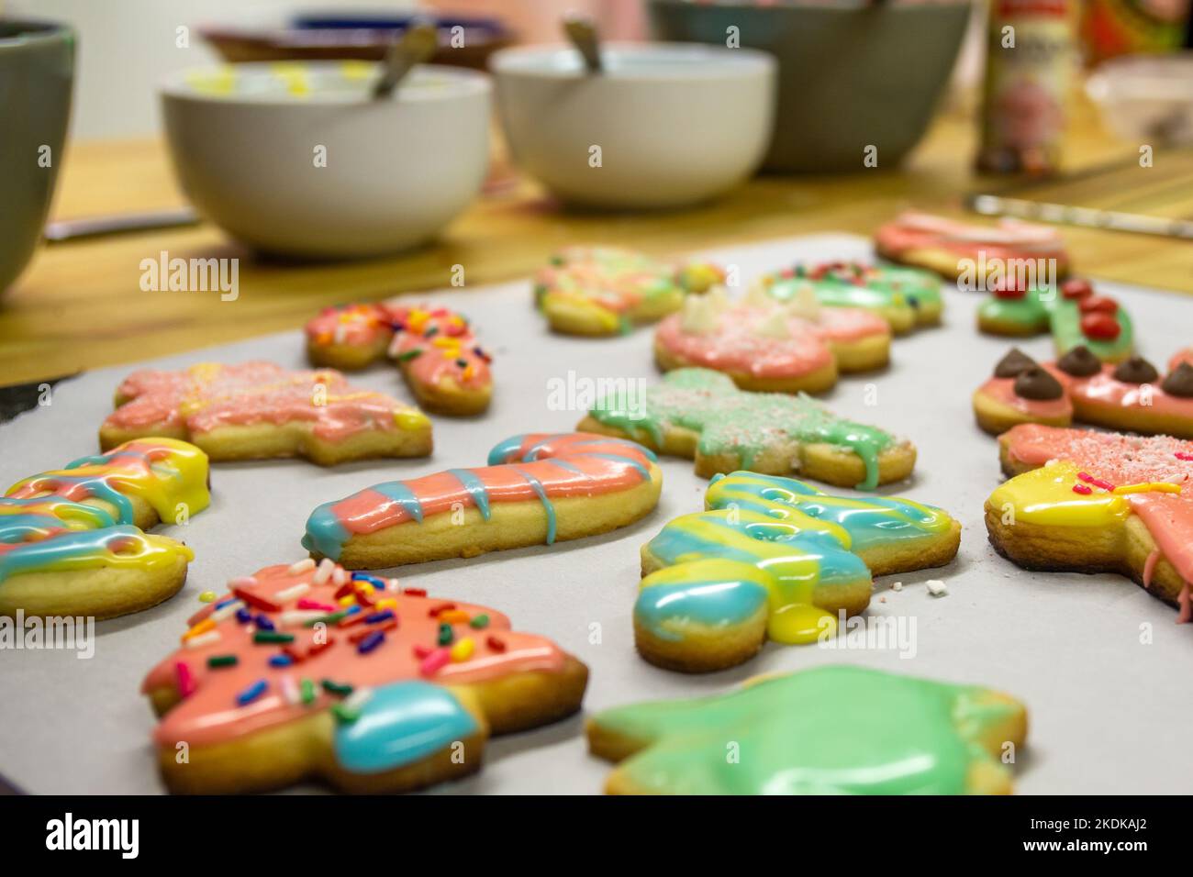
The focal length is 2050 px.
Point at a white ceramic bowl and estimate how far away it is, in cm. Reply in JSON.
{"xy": [358, 141], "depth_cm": 81.5}
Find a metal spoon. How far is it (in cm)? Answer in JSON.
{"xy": [406, 56], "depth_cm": 82.4}
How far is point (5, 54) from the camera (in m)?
0.697
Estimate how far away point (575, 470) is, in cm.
59.5
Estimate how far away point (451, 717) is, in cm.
47.9
